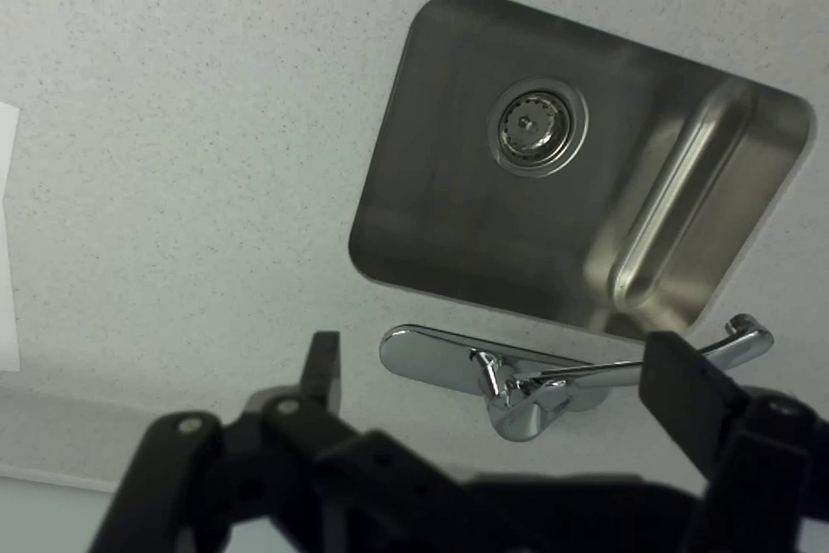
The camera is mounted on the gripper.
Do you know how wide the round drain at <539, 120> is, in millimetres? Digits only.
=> 119
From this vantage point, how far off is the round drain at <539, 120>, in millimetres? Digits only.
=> 668
